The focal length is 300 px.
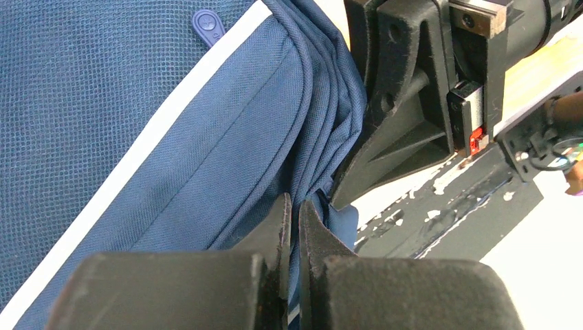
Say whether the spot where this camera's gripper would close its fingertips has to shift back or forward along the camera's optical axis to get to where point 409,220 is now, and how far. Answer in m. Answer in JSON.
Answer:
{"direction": "forward", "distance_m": 0.169}

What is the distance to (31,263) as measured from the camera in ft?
0.431

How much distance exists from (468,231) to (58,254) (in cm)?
36.6

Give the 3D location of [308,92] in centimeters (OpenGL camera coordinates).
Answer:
(0.6, 3.6, -14.3)

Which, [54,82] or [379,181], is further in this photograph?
[379,181]

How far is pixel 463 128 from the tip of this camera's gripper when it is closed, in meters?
0.096

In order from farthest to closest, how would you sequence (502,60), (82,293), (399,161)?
(399,161) → (502,60) → (82,293)

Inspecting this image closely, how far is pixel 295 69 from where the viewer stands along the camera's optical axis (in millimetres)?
144

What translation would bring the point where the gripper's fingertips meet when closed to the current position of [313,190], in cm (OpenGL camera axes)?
(0.9, 0.8, 0.3)

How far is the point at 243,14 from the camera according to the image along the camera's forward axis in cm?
14.4

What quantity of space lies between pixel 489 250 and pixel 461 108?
276 millimetres

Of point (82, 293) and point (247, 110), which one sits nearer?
point (82, 293)

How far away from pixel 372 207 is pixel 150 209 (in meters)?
0.227

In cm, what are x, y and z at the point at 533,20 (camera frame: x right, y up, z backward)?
(10.9, 6.8, -13.5)

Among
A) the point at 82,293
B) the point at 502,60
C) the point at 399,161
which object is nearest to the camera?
the point at 82,293

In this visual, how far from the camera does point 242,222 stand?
0.141m

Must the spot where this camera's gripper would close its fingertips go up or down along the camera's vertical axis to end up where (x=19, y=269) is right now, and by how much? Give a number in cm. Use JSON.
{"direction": "down", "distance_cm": 2.7}

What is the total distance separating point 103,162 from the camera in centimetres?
13.6

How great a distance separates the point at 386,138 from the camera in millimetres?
170

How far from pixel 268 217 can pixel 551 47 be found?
1.611 feet

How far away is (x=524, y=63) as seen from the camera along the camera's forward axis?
380mm

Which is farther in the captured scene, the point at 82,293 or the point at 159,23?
the point at 159,23

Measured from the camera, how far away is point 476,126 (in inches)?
6.15

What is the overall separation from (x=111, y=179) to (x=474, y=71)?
0.171 metres

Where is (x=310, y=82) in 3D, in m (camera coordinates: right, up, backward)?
(0.007, 0.041, -0.143)

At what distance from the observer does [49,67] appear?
0.139 meters
